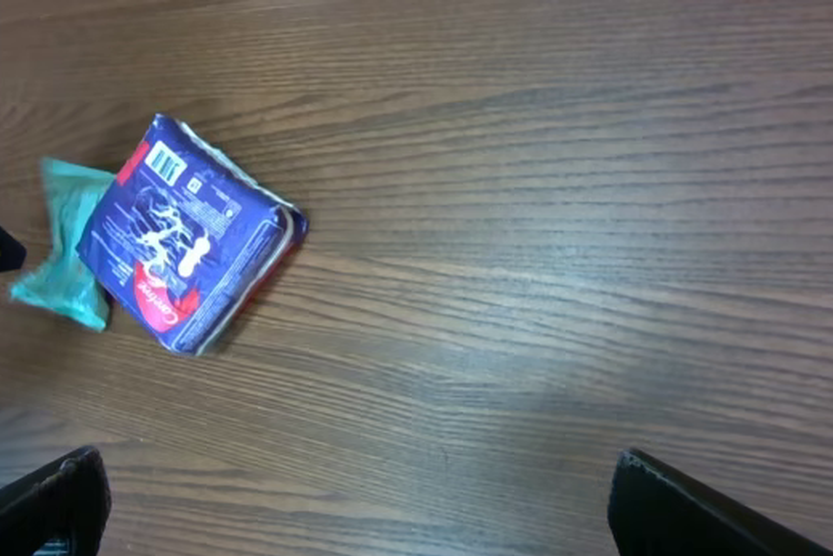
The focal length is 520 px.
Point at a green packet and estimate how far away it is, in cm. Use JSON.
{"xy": [60, 287], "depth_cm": 43.9}
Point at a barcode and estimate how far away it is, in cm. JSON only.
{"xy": [165, 162], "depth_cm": 35.7}
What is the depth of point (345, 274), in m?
0.368
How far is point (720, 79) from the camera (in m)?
0.301
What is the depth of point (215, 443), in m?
0.390
